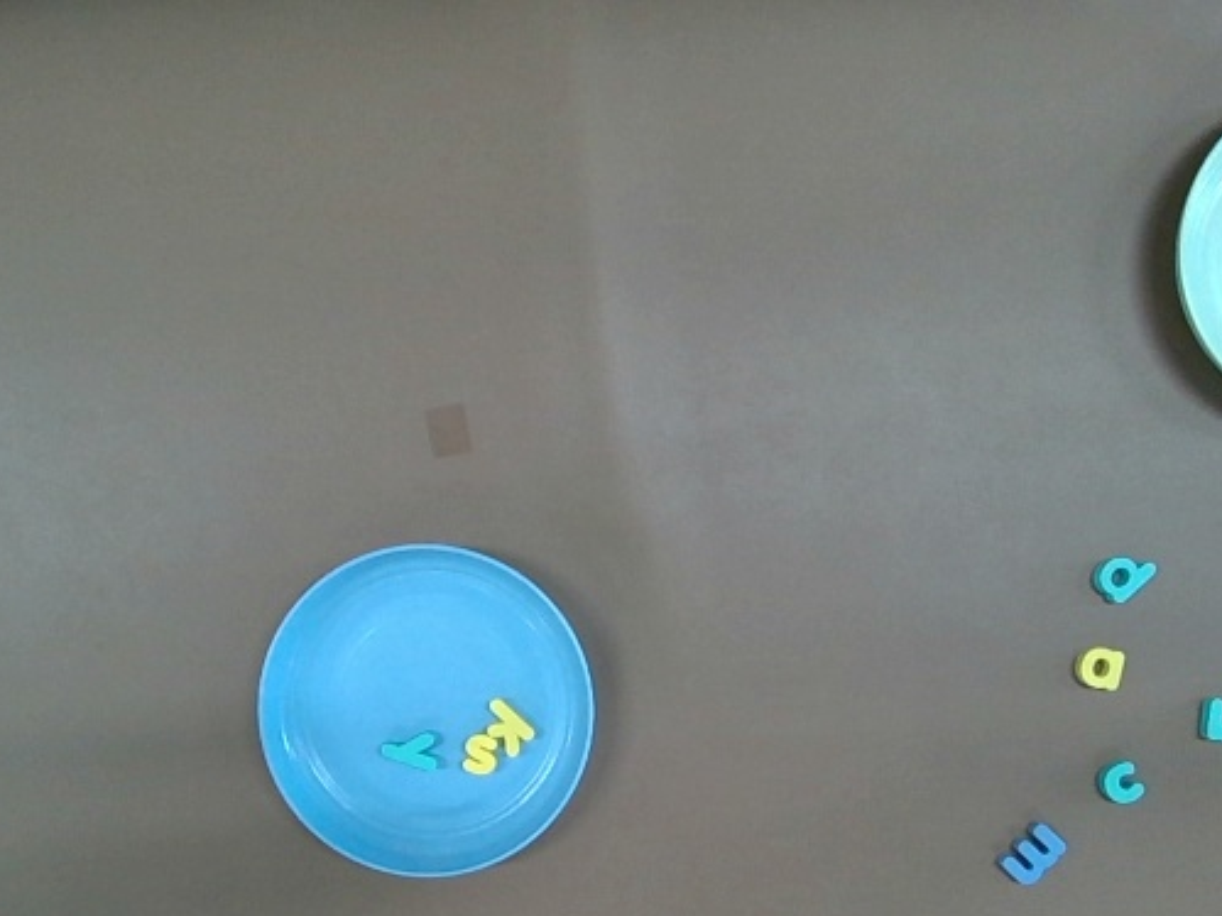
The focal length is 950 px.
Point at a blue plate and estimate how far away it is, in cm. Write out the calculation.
Location: (402, 655)
Edge pixels: (260, 711), (593, 711)
Apparent span = 593 - 260 = 333 px
Physical span: about 19.7 cm
Depth = focal length * physical span / apparent span = 950 * 19.7 / 333 = 56.2 cm
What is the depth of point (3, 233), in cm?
56.5
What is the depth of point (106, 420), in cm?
57.2
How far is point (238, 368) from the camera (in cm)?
56.9
